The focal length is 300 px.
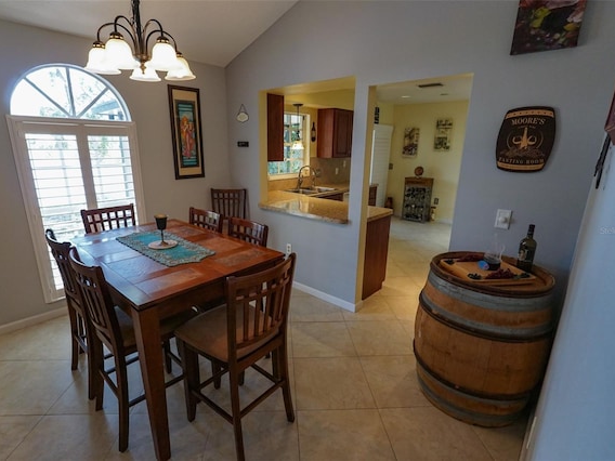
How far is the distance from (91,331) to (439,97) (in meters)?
6.20

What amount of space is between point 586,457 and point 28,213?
3521mm

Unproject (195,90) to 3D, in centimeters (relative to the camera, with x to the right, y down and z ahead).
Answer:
(-129, -161, 339)

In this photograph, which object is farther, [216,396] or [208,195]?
[208,195]

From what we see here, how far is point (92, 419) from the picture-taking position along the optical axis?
67.8 inches

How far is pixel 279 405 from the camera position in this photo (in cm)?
189

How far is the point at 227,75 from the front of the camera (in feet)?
11.8

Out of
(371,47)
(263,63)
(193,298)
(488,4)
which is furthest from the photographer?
(263,63)

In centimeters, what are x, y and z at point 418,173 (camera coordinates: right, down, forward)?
(240, -124, 669)

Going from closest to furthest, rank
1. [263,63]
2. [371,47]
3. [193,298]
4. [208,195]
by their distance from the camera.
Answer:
[193,298]
[371,47]
[263,63]
[208,195]

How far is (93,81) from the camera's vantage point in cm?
273

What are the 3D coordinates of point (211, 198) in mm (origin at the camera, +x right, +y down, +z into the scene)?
(-1235, -410, 3796)

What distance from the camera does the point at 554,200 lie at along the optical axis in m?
1.86

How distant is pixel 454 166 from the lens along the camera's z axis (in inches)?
249

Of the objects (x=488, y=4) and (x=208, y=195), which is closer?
(x=488, y=4)

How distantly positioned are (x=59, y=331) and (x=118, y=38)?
245cm

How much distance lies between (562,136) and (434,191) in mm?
5069

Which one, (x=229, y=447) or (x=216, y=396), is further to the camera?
(x=216, y=396)

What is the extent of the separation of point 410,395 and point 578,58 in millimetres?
2169

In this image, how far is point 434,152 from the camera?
6.54m

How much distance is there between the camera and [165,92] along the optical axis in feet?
10.3

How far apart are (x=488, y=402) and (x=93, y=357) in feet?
7.43

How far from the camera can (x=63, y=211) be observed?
8.55 feet
